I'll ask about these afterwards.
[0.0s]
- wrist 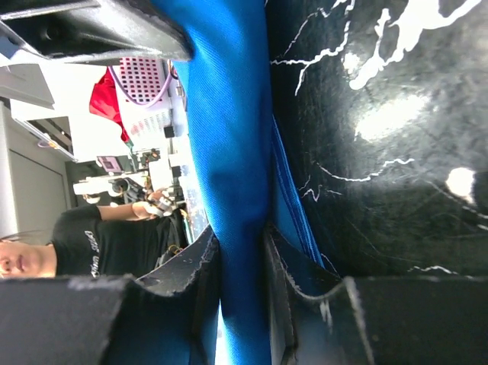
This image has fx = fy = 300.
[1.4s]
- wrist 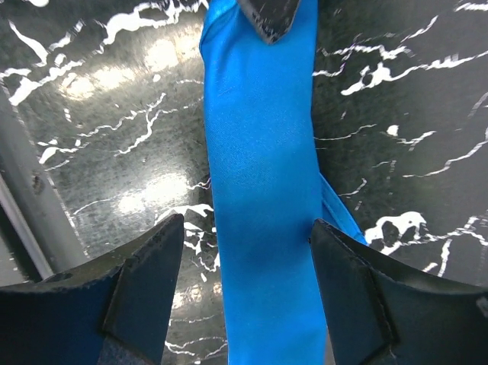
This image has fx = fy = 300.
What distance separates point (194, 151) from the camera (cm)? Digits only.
16.9
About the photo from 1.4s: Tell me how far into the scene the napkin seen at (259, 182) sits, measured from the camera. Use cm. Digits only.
14.7
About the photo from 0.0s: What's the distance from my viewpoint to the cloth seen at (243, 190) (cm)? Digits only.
11.3
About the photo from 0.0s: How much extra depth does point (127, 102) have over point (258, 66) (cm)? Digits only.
55.8
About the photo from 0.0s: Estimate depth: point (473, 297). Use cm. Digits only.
3.2
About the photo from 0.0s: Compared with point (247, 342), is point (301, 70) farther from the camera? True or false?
false
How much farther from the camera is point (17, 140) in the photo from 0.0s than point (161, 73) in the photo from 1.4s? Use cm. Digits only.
312.1
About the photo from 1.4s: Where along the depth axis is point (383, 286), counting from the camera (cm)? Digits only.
7.0
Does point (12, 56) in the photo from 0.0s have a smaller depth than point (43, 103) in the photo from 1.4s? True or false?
true
